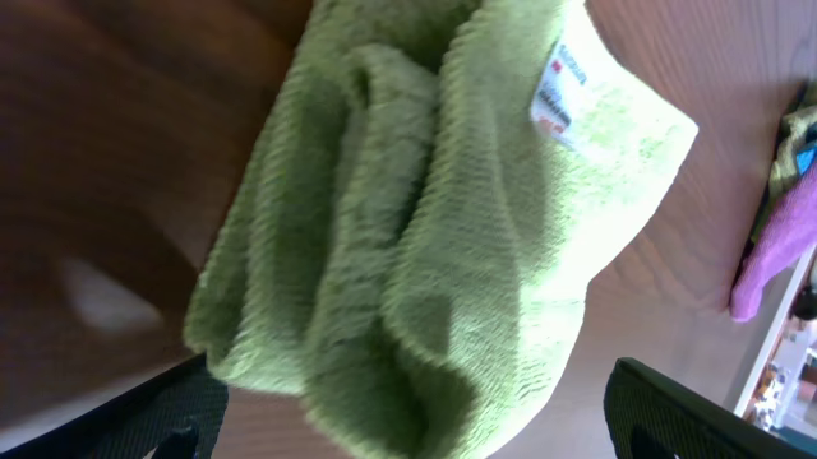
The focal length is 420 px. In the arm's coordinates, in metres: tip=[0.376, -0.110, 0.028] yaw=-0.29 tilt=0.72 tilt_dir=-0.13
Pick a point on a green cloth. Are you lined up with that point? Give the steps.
Green cloth: pixel (427, 227)
Where the gripper would land if it went straight down: (407, 376)
Offset right in the picture ~ 0.003 m
Offset up in the picture ~ 0.035 m
Picture right, in the arm's axes = (cos(yaw), sin(yaw)) = (cos(-0.29), sin(-0.29)) = (0.958, -0.286)
Picture up, in the arm's axes = (-sin(yaw), cos(yaw)) = (0.286, 0.958)
Move = offset right * picture right + offset up * picture up = 0.003 * (0.958, -0.286) + 0.035 * (0.286, 0.958) = (0.013, 0.033) m
Target = tip + move = (0.376, -0.110) + (0.013, 0.033) = (0.389, -0.077) m
Length of the move = sqrt(0.013**2 + 0.033**2) = 0.035 m
Lined up (within 0.02 m)? 0.035 >= 0.02, so no
